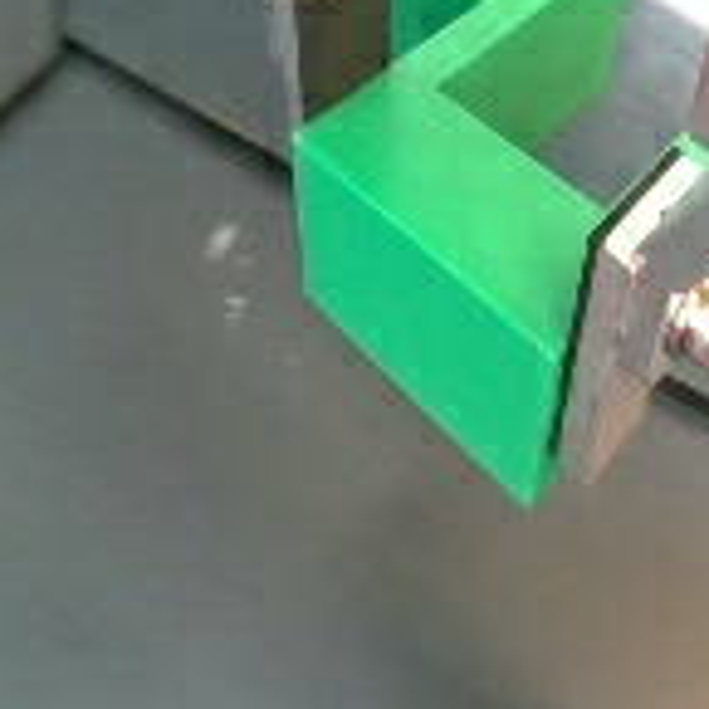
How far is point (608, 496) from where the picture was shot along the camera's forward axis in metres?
0.271

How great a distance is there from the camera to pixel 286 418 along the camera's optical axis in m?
0.287

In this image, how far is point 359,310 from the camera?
0.532 feet

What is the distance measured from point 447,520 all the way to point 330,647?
0.178ft

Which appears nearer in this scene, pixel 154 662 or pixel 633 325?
pixel 633 325

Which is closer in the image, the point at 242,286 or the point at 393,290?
the point at 393,290

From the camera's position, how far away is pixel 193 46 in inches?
14.35

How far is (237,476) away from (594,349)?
0.582 feet

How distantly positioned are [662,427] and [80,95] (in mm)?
286

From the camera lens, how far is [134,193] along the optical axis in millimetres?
346

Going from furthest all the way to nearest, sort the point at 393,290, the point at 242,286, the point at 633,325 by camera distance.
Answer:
1. the point at 242,286
2. the point at 393,290
3. the point at 633,325

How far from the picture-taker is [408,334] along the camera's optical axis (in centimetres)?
15.1

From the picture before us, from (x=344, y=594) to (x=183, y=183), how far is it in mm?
168

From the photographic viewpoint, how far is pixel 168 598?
0.820 feet

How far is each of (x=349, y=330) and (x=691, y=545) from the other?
162mm

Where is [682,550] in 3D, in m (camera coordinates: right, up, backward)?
(0.116, -0.052, -0.260)

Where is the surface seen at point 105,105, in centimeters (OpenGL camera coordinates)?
(-11.6, 8.7, -37.5)

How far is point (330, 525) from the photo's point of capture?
264mm

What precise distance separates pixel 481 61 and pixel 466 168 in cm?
3.4

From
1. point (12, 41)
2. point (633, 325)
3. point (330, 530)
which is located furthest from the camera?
point (12, 41)

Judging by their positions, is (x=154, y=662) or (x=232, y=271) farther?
(x=232, y=271)

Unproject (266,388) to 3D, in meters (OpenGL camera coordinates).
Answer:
(-0.033, -0.010, -0.294)

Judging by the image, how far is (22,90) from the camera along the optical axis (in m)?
0.376
